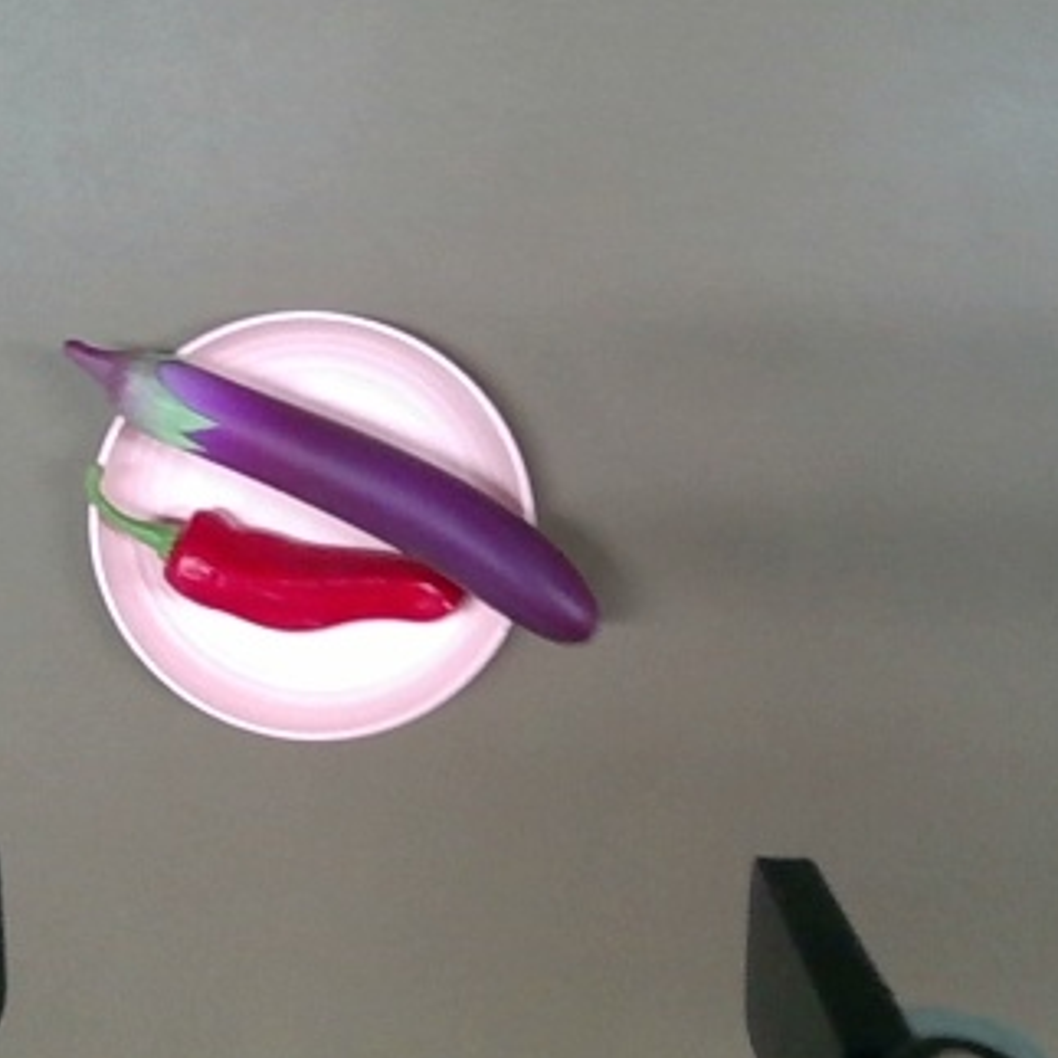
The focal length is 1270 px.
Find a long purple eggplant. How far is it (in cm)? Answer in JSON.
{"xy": [178, 404], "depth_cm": 52.1}
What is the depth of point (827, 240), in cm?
57.1
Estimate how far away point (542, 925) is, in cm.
63.5
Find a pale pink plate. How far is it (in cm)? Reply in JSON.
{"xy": [348, 682], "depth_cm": 59.5}
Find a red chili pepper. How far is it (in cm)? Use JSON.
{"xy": [266, 578], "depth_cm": 56.0}
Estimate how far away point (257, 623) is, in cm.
56.5
